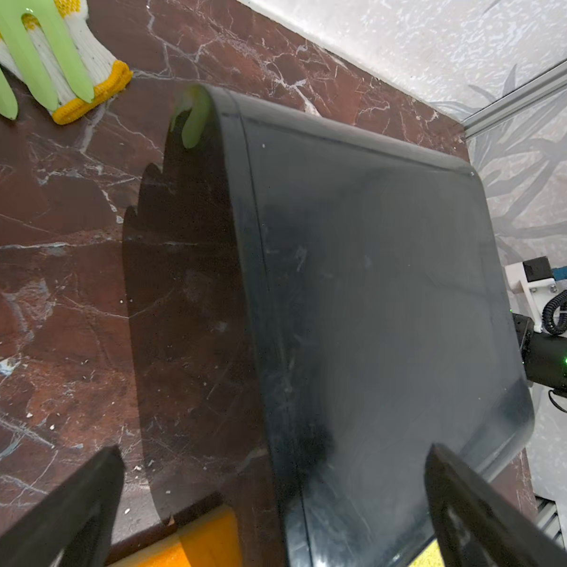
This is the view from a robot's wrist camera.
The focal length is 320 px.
How much should the hand move in the plane at right angles to the fingers to point right at the green garden fork? Measure in centimeters. Round it. Answer: Left 18 cm, then up 12 cm.
What's the approach-axis offset to the green garden fork from the fingertips? Measure in centimeters. Round it. Answer: 21 cm.
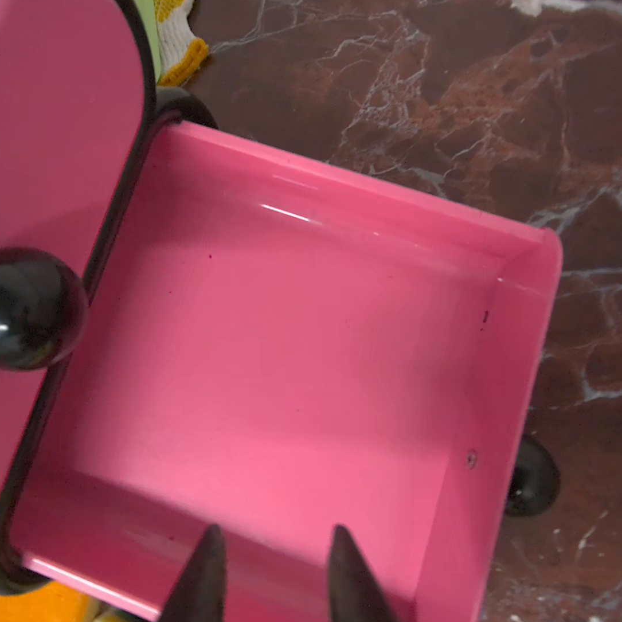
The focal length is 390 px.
How much should the hand move in the plane at right angles to the fingers to point right at the round black knob located at x=19, y=298? Measure in centimeters. Round it. Answer: Left 6 cm, then up 5 cm.
What's the approach-axis offset to the round black knob located at x=19, y=298 from the fingertips? Measure in centimeters. Round it. Answer: 2 cm.
